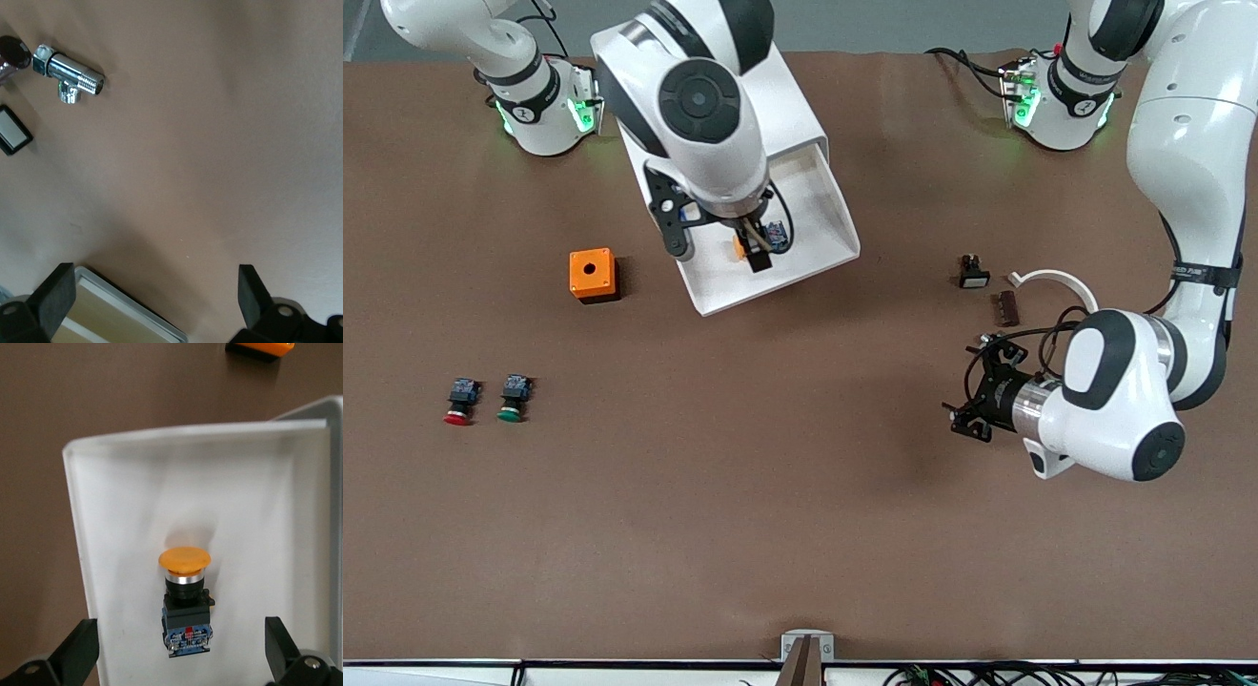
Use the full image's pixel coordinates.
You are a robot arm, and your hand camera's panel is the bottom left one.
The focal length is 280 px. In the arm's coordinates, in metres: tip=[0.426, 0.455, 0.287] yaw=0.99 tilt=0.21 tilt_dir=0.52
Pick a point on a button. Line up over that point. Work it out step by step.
Button: at (184, 595)
Going straight down, the gripper lands at: (173, 585)
Gap right in the picture ~ 0.009 m
Gap up in the picture ~ -0.008 m
Picture right, in the arm's axes = (cos(yaw), sin(yaw)) = (cos(0.99), sin(0.99)) = (0.549, 0.836)
Picture up, in the arm's axes = (-sin(yaw), cos(yaw)) = (-0.836, 0.549)
Move = gap right * picture right + gap up * picture up = 0.009 * (0.549, 0.836) + (-0.008) * (-0.836, 0.549) = (0.012, 0.003) m
Target = tip + move = (0.426, 0.455) + (0.012, 0.003) = (0.438, 0.458) m
Length of the move = sqrt(0.012**2 + 0.003**2) = 0.012 m
Lined up before moving (within 0.02 m)? 0.012 < 0.02, so yes
